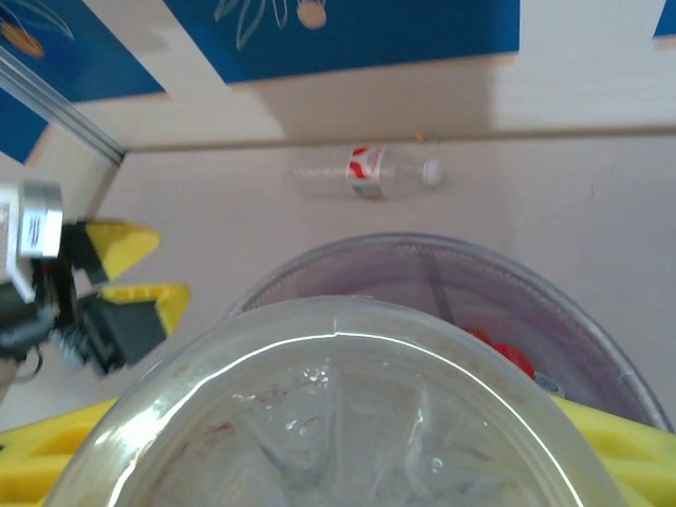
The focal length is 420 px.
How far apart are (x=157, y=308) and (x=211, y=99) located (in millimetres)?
483

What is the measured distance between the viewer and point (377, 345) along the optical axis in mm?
74

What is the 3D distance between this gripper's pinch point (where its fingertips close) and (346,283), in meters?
0.198

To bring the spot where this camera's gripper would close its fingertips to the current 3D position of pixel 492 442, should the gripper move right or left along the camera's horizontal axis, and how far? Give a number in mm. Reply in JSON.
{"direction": "right", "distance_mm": 26}

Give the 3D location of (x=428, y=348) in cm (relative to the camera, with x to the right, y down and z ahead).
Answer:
(1.6, 1.7, 7.4)

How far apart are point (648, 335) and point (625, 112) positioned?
0.272 metres

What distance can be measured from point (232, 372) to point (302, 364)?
0.012 m

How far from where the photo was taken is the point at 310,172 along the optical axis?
642 mm

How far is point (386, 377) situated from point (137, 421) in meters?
0.042

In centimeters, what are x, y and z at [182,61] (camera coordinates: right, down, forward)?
(-22.9, -28.6, 61.4)

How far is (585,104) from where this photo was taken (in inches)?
19.94

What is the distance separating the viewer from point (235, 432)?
0.244 ft

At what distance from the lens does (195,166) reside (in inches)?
30.91

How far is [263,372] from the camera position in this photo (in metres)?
0.073

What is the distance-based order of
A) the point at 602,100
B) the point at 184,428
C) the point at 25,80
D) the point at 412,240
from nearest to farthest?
the point at 184,428 → the point at 412,240 → the point at 602,100 → the point at 25,80

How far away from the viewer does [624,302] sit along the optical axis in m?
0.437

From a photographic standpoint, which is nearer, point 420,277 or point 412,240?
point 412,240

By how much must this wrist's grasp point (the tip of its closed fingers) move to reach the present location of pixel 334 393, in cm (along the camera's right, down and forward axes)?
(-0.2, -0.8, -1.7)

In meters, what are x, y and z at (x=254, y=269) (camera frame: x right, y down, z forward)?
(-0.124, 0.025, 0.631)

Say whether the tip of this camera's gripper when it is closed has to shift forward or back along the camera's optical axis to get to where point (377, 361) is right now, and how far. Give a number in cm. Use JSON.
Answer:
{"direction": "back", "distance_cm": 1.8}

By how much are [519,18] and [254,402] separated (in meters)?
0.494

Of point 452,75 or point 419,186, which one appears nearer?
point 452,75

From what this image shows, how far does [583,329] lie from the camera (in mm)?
199

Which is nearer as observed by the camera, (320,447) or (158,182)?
(320,447)

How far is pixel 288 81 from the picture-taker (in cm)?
59.9

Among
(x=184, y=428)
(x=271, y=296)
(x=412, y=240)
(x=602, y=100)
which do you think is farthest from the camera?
(x=602, y=100)
